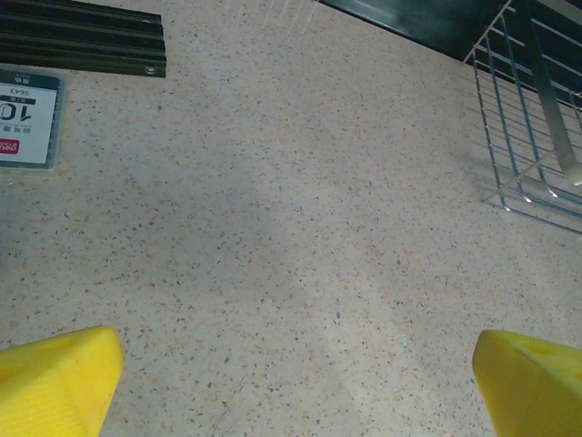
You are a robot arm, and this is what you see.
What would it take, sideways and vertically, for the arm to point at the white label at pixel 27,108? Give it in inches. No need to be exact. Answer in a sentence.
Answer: It needs 8 inches left and 1 inch up.
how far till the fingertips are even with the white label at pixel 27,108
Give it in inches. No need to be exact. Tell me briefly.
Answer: 8 inches or so.
